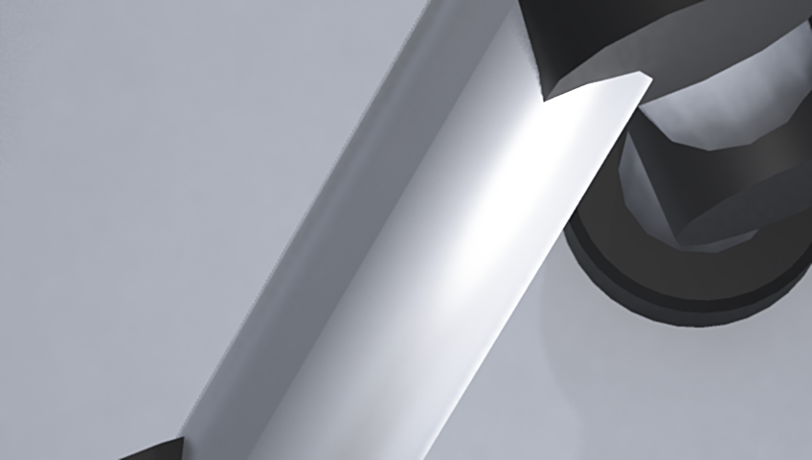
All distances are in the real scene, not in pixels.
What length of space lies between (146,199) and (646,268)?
198 mm

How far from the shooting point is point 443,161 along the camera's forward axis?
0.79m

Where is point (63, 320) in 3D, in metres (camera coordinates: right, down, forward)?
(-0.132, 0.035, 1.182)

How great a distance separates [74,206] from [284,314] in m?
0.39

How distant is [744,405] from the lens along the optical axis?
3.850 ft

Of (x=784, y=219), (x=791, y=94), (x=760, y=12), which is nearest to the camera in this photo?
(x=760, y=12)

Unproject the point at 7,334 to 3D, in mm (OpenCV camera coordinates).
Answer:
(-154, 40, 1181)

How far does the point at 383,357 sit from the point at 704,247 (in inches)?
14.13

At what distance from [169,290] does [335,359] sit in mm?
384

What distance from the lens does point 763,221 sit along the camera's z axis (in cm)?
105.7

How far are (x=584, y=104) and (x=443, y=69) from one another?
38 millimetres

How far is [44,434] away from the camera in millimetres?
1172

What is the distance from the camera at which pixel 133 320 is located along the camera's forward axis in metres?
1.18

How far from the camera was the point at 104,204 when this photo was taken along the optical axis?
119.3cm

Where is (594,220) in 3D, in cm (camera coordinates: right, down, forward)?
(7.1, -0.3, 115.5)

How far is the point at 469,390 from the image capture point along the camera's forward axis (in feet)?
3.86

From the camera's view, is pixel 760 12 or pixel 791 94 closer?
pixel 760 12

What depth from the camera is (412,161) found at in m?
0.80

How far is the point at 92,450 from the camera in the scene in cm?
117.0

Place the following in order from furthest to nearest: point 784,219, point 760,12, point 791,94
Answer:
1. point 784,219
2. point 791,94
3. point 760,12

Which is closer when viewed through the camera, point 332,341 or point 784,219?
point 332,341

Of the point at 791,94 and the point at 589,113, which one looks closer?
the point at 589,113

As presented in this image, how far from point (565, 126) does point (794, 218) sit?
38.0 cm
